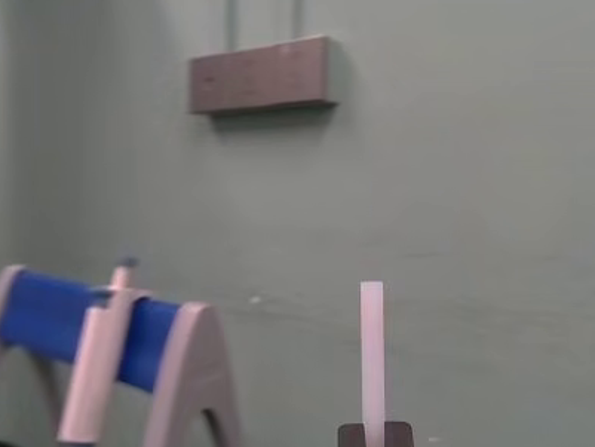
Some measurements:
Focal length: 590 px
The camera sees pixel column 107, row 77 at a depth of 44 inches.
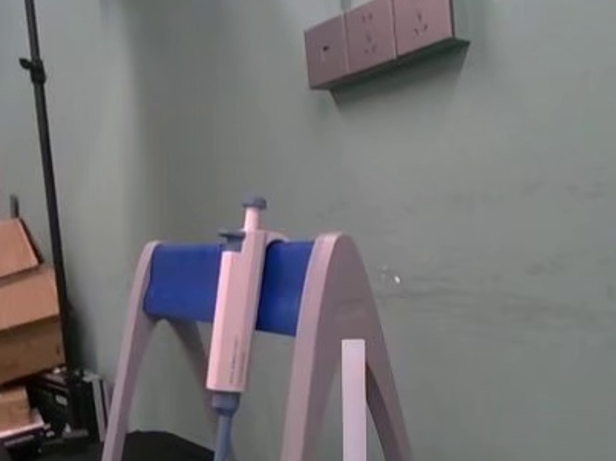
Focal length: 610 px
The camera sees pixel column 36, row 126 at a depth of 78 inches.
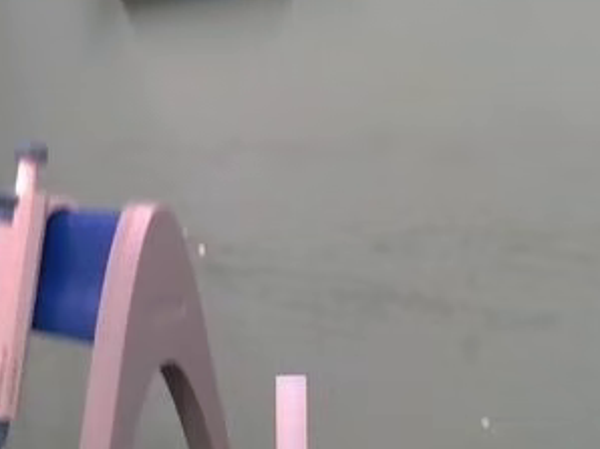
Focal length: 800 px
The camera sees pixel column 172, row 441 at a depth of 35 inches.
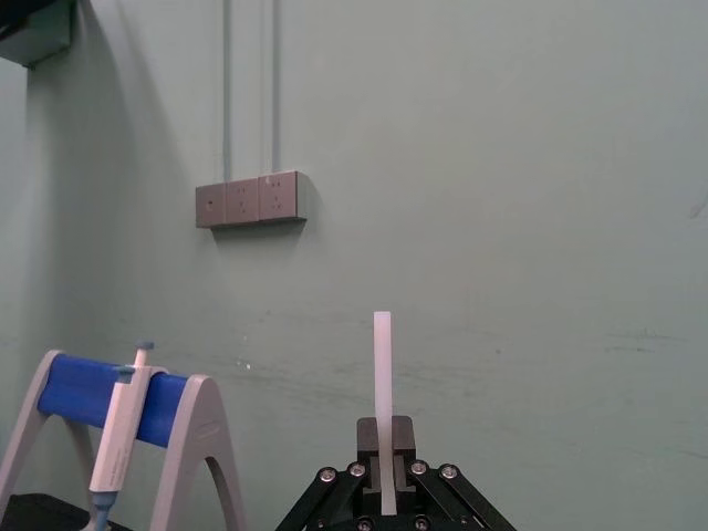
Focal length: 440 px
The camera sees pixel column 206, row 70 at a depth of 38 inches.
